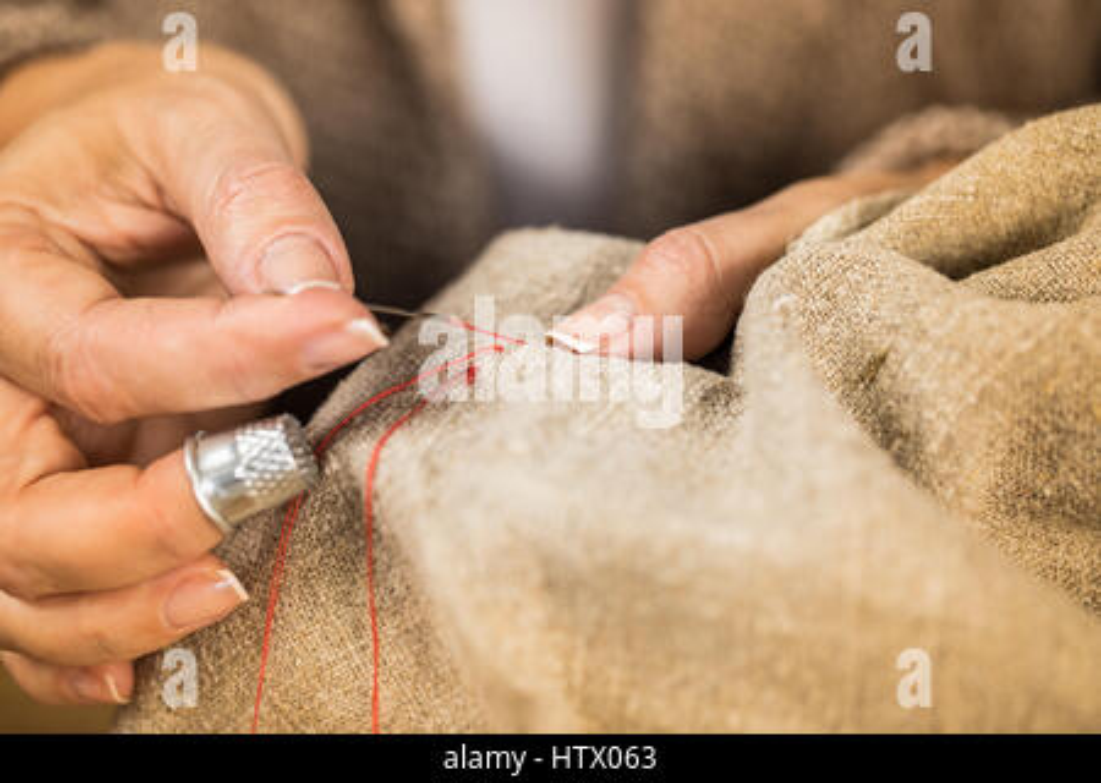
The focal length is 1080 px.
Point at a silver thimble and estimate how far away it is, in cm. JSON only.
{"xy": [248, 468], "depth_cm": 17.4}
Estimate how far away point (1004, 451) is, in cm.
16.1
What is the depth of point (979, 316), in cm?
16.0
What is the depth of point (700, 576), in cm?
14.6
